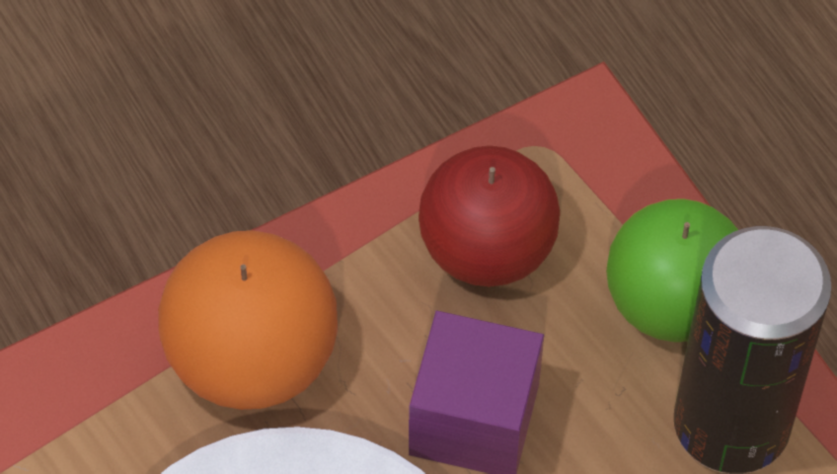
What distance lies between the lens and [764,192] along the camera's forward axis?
206.5 centimetres

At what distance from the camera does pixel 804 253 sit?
1091 millimetres

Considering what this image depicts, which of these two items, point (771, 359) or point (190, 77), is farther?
point (190, 77)

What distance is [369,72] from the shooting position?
2.119m

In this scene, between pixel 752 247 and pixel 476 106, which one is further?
pixel 476 106

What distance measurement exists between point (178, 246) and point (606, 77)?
2.589ft

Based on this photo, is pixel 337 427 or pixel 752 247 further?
pixel 337 427

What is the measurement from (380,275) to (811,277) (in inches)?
9.26

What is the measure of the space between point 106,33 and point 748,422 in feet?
3.605

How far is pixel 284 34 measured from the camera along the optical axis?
2.137 metres

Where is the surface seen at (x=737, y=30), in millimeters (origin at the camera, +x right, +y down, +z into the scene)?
(257, -167, 2143)

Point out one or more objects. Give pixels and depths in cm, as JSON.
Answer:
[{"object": "can", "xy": [750, 348], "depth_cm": 108.4}]

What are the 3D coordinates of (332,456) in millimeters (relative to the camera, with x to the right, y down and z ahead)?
(-38, 97, 1169)

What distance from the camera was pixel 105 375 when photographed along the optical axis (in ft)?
3.980

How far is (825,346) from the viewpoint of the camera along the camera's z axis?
199.5 cm

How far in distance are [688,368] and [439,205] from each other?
0.140 m

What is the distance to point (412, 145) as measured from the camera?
2084 mm

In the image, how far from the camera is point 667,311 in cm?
118.0
